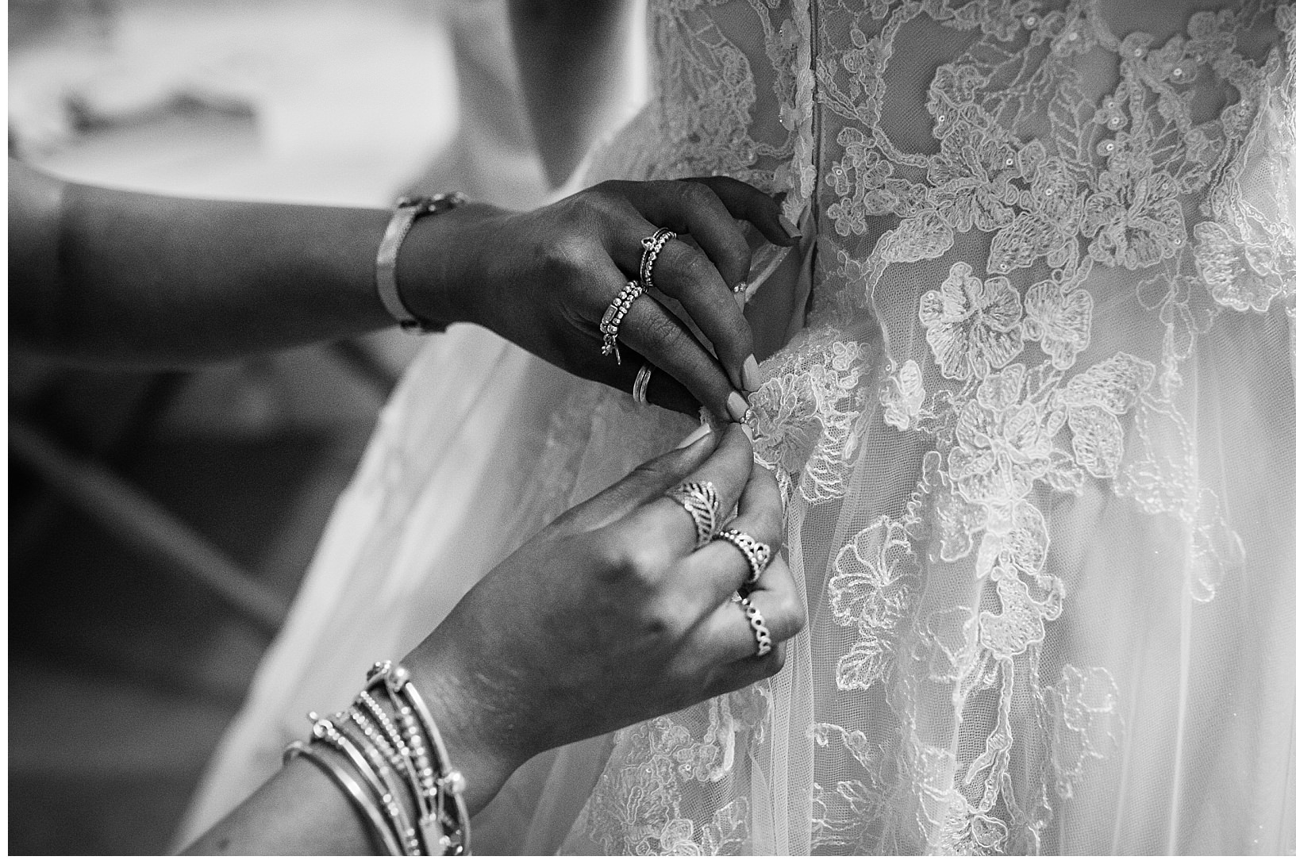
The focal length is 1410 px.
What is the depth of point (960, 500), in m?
0.529
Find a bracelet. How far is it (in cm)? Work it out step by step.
Pixel: (394, 247)
Edges: (398, 324), (421, 197)
Size in pixels = √((421 - 398)² + (324 - 197)²) = 129 px
Real size ≈ 6.0 cm
Distance = focal length × real size / size in pixels = 1410 × 6.0 / 129 = 65.6 cm
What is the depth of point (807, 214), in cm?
57.6
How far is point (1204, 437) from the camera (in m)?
0.546
